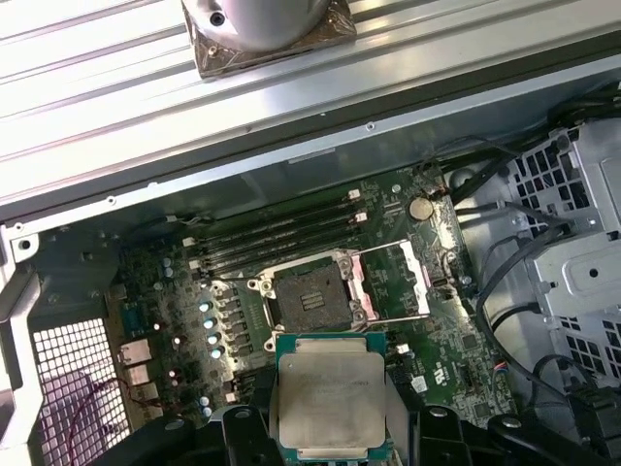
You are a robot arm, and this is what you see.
Input: I need to know if the cpu cover located at (x=393, y=282) is closer than 70 cm to the camera. (yes/no)
Output: Yes
Input: camera to point (x=129, y=131) distance pls
Tell me briefly.
Output: The camera sees point (x=129, y=131) at a depth of 37.5 cm.
Input: Which one is less deep in the scene, point (x=565, y=309) or point (x=265, y=266)? Use a full sentence.
Output: Measured from the camera, the closer of point (x=565, y=309) and point (x=265, y=266) is point (x=565, y=309).
Input: between point (x=441, y=413) and point (x=161, y=153) which is further from camera
Use a full sentence.
Output: As for point (x=441, y=413) and point (x=161, y=153), the farther away is point (x=161, y=153).
Input: How far off is point (x=479, y=266) from whoever took this picture? Use a full sentence.
Output: From the viewpoint of this photo, point (x=479, y=266) is 35.1 cm away.
Input: How far away from the viewer does point (x=523, y=291) sit? Use a full sentence.
Output: By my estimate, point (x=523, y=291) is 34.7 cm from the camera.
Input: dist point (x=129, y=131) to the cpu cover located at (x=393, y=282)? Use a full sentence.
Output: A straight line from point (x=129, y=131) to the cpu cover located at (x=393, y=282) would be 29.0 cm long.
Input: Calculate the distance from point (x=265, y=266) to point (x=441, y=413). Use a full sentence.
Output: Point (x=441, y=413) lies at a distance from point (x=265, y=266) of about 24.0 cm.
